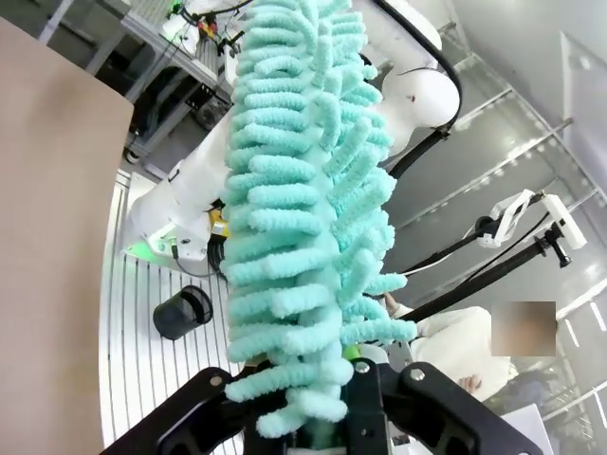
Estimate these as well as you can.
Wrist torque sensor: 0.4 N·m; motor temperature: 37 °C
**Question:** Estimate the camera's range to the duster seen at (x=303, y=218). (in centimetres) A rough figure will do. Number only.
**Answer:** 10

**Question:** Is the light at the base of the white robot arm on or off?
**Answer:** on

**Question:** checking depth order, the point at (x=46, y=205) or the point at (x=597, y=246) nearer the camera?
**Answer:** point at (x=46, y=205)

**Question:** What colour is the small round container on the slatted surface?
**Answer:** The small round container is black.

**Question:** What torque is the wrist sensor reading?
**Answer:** The wrist torque sensor reads 0.4 N·m.

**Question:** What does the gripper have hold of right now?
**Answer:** a fluffy duster

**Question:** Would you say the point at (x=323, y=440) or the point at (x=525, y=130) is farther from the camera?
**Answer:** point at (x=525, y=130)

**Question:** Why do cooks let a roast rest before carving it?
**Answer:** Resting lets the meat hold on to more of its juices when it is cut.

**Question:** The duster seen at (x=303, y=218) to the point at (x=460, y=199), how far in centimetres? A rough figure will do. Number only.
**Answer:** 232

